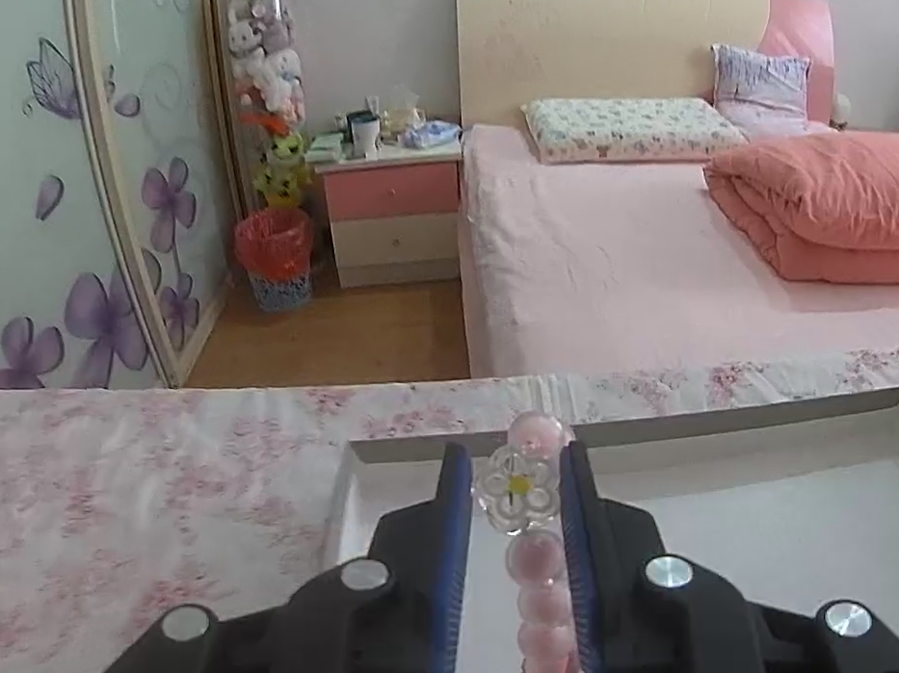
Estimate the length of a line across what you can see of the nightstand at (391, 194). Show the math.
True span ≈ 47.0 cm
Edge pixels: (387, 144), (400, 282)
Span in the image = √((400 - 387)² + (282 - 144)²) = 139 px
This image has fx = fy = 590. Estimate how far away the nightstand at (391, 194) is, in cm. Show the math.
Depth = focal length · true span / span in the image = 590 · 47.0 / 139 = 199.5 cm
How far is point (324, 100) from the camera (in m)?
1.984
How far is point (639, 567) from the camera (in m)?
0.079
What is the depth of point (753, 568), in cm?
24.3
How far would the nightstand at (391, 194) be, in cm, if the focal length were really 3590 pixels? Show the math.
Depth = focal length · true span / span in the image = 3590 · 47.0 / 139 = 1213.9 cm
